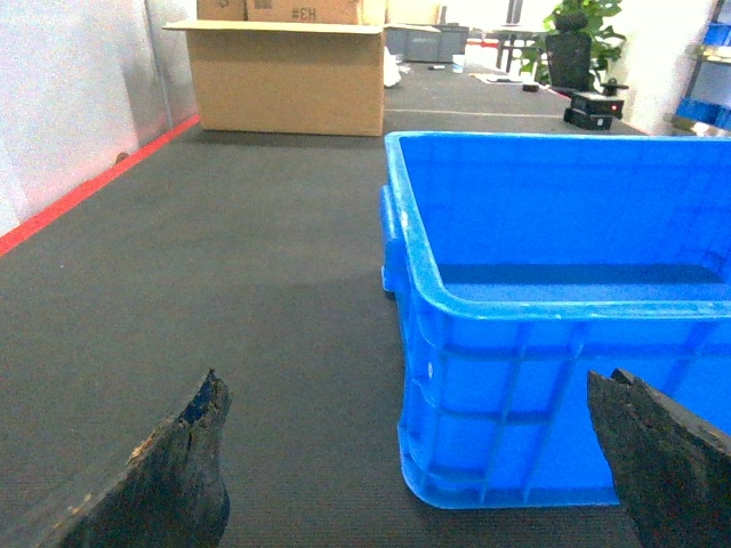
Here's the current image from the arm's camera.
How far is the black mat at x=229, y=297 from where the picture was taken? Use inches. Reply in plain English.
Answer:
It's 20.3 inches away.
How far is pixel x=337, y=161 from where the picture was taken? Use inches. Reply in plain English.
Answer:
It's 37.8 inches away.
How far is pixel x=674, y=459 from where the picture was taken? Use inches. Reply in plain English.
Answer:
It's 3.1 inches away.
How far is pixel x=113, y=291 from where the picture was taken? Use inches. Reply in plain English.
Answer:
It's 20.6 inches away.
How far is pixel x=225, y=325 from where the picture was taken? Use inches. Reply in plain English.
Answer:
It's 18.5 inches away.
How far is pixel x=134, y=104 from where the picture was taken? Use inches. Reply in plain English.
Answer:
It's 39.0 inches away.
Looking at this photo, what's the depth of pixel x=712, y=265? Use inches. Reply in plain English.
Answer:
It's roughly 21.8 inches from the lens.
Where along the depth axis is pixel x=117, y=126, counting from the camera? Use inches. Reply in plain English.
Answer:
Around 36.6 inches.
